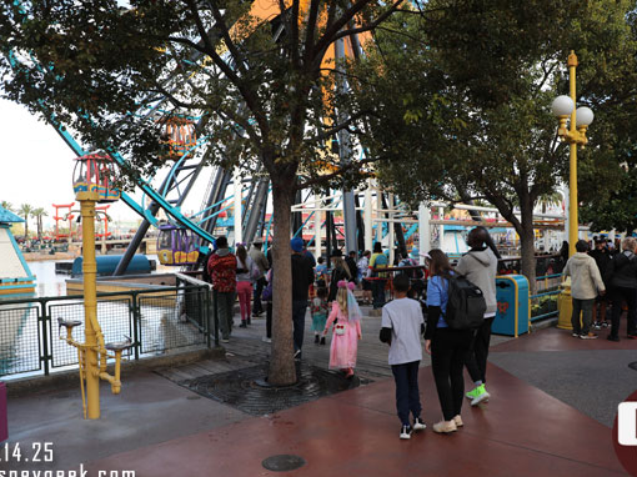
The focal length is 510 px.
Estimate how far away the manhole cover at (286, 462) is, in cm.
437.1
